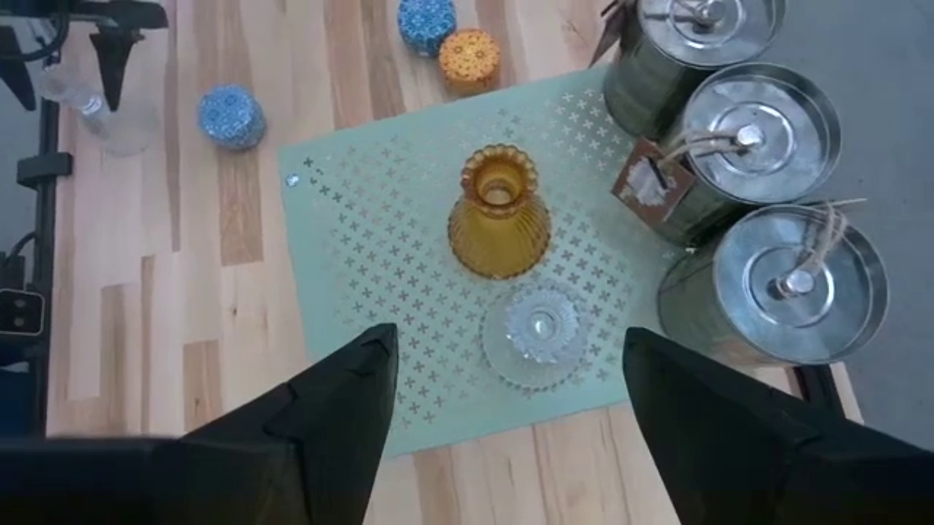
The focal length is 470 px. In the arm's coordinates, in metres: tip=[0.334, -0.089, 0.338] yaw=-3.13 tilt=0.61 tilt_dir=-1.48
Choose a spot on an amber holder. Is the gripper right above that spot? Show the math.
Amber holder: at (496, 219)
Where the gripper would land: (501, 369)
Gap right in the picture: about -0.002 m
Gap up in the picture: about 0.073 m
Picture right, in the arm's axes = (cos(yaw), sin(yaw)) = (cos(-3.13), sin(-3.13)) = (-1.000, -0.012)
Picture up, in the arm's axes = (-sin(yaw), cos(yaw)) = (0.012, -1.000)
Move = gap right * picture right + gap up * picture up = -0.002 * (-1.000, -0.012) + 0.073 * (0.012, -1.000) = (0.003, -0.073) m
Goal = tip + move = (0.334, -0.089) + (0.003, -0.073) = (0.337, -0.162) m
Distance to move = sqrt(0.003^2 + (-0.073)^2) = 0.073 m
Lined up (within 0.02 m)? 0.073 >= 0.02, so no
